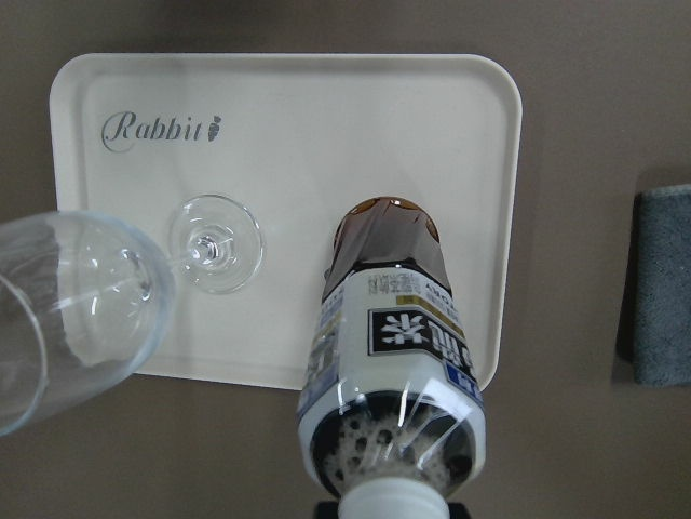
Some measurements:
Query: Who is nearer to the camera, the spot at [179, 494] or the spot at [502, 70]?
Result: spot at [502, 70]
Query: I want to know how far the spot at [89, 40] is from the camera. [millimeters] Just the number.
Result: 333
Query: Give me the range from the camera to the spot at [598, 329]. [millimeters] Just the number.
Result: 320
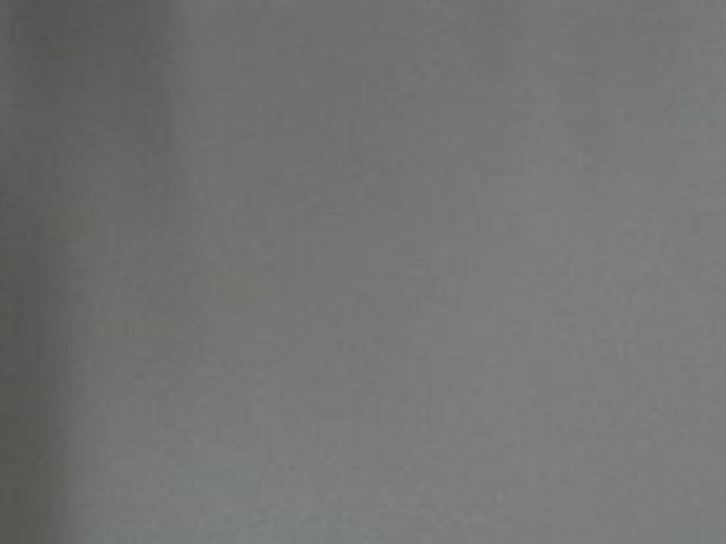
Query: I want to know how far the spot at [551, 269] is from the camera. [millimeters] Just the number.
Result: 379
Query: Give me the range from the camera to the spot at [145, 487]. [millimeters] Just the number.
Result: 377
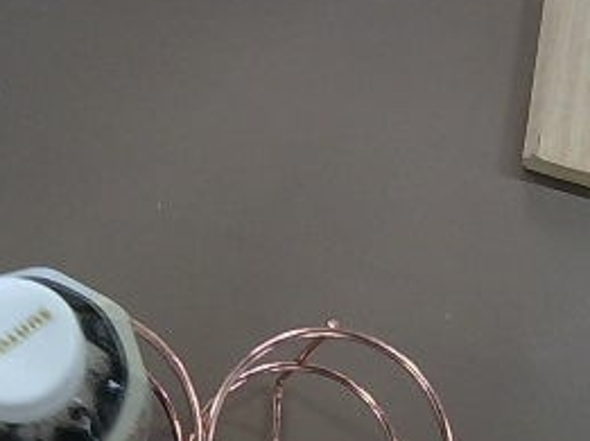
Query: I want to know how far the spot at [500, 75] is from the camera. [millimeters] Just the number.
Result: 533
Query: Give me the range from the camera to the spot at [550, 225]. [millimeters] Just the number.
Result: 516
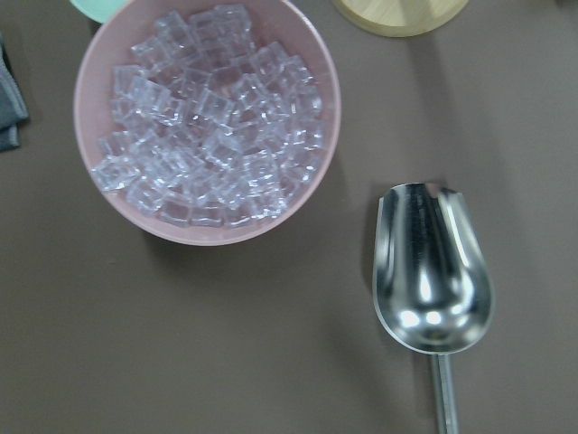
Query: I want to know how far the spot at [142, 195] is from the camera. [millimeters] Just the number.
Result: 341
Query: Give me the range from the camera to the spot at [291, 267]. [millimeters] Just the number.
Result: 397
